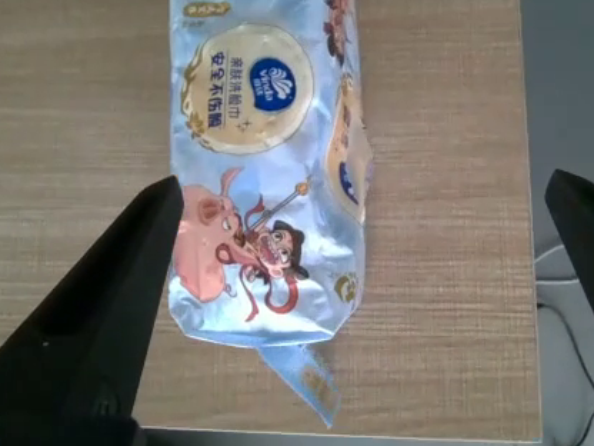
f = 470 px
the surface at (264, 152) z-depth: 7.2 in.
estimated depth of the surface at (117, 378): 3.3 in.
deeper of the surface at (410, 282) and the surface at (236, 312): The surface at (410, 282).
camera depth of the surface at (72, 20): 13.0 in.
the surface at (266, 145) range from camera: 7.2 in.
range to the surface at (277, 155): 7.2 in.
